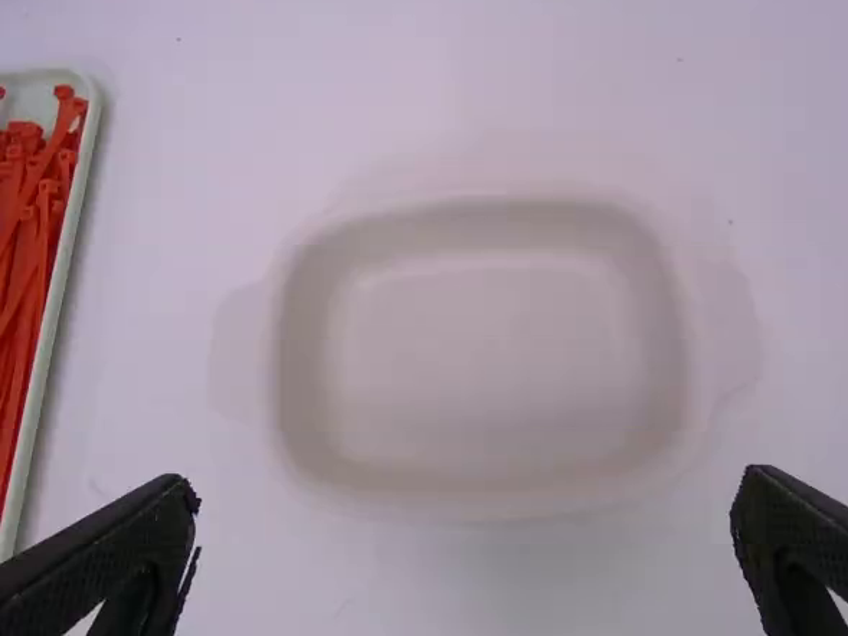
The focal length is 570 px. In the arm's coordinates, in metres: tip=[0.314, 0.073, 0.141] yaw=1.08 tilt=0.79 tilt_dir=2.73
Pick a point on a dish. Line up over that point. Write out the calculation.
Dish: at (483, 350)
Spot straight below the gripper: (496, 499)
Gap right in the picture ≈ -0.006 m
Gap up in the picture ≈ 0.069 m
Picture right, in the arm's axes = (cos(yaw), sin(yaw)) = (cos(1.08), sin(1.08)) = (0.471, 0.882)
Picture up, in the arm's axes = (-sin(yaw), cos(yaw)) = (-0.882, 0.471)
Move = gap right × picture right + gap up × picture up = -0.006 × (0.471, 0.882) + 0.069 × (-0.882, 0.471) = (-0.064, 0.027) m
New position = tip + move = (0.314, 0.073) + (-0.064, 0.027) = (0.250, 0.100) m
Length of the move = √((-0.064)² + 0.027²) = 0.069 m
Lined up before the move (within 0.02 m)? 0.069 ≥ 0.02, so no
